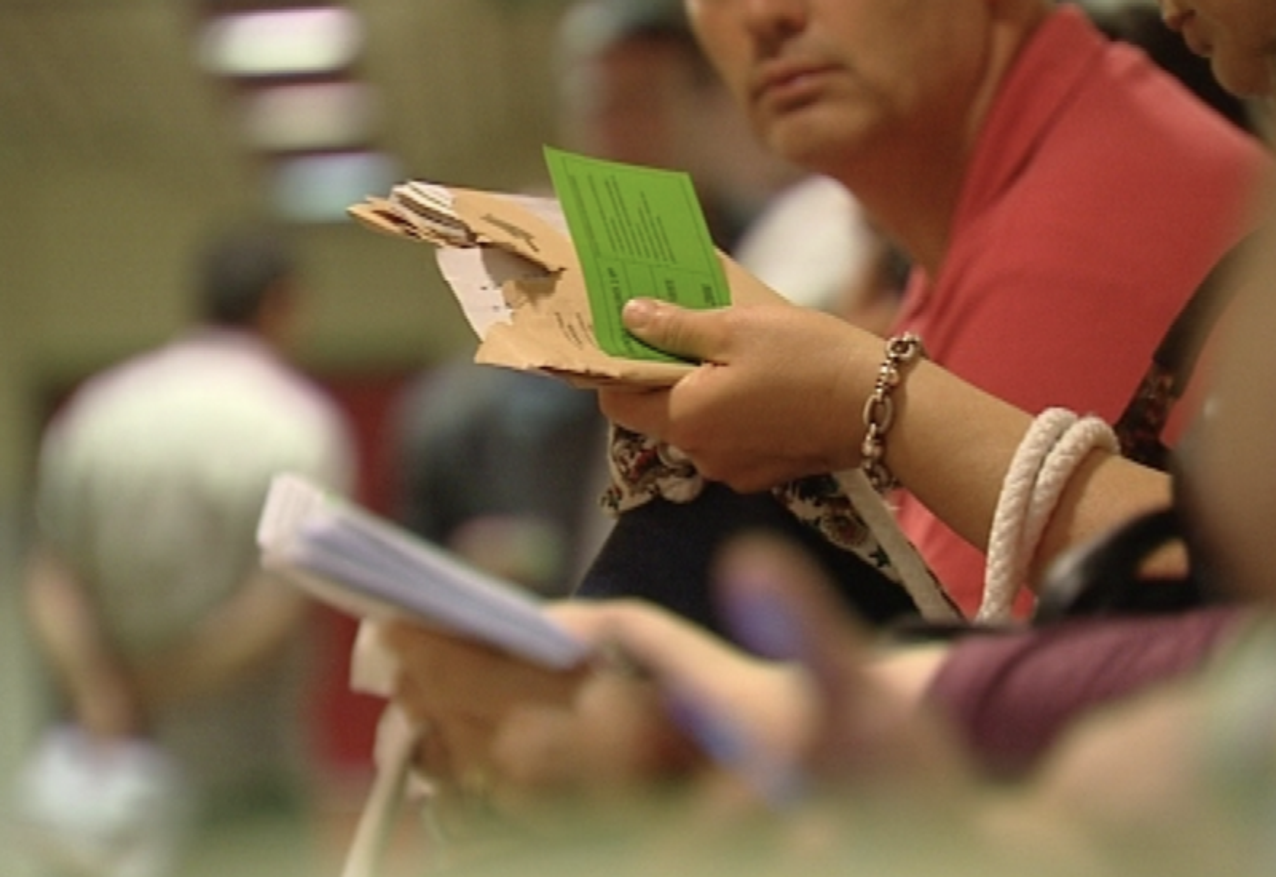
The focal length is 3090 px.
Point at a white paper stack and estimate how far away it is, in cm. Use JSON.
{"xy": [401, 576], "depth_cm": 115.4}
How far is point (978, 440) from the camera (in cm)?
148.2
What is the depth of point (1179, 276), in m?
1.626
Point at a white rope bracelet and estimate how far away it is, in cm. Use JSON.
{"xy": [1034, 499], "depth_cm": 144.6}
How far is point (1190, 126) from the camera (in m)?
1.691
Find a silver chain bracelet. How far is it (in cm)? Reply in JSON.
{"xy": [886, 409], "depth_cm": 149.0}
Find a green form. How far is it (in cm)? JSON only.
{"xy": [635, 243], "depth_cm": 152.9}
